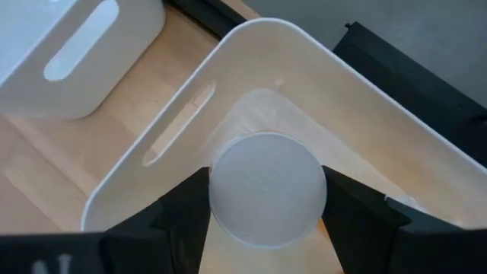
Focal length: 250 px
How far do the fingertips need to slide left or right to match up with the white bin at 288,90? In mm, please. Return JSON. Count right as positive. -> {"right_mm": 24}
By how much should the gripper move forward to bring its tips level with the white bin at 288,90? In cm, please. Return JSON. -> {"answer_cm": 8.9}
